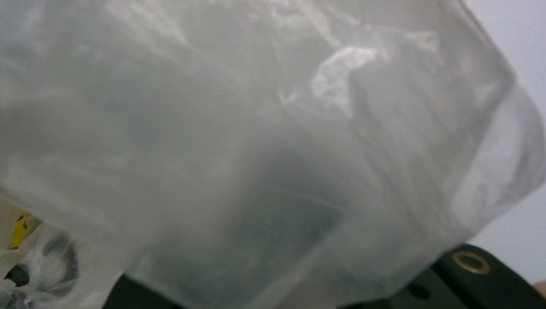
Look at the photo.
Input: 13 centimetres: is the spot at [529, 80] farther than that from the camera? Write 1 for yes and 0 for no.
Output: 1
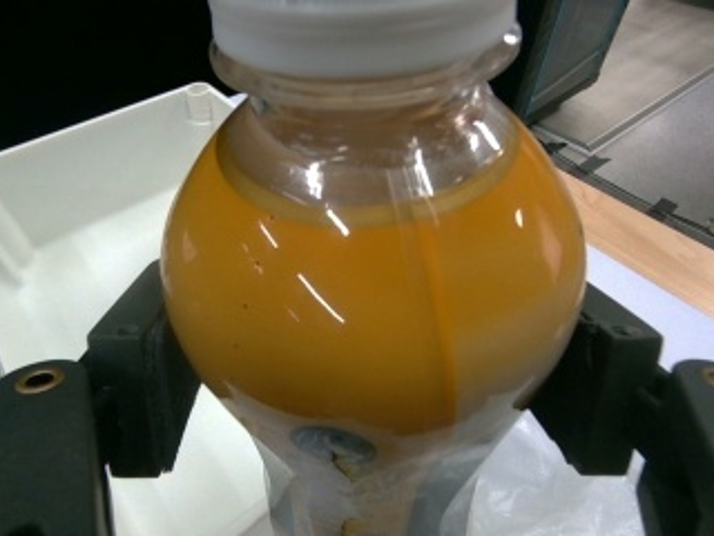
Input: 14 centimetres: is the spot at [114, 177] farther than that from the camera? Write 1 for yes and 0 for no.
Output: 1
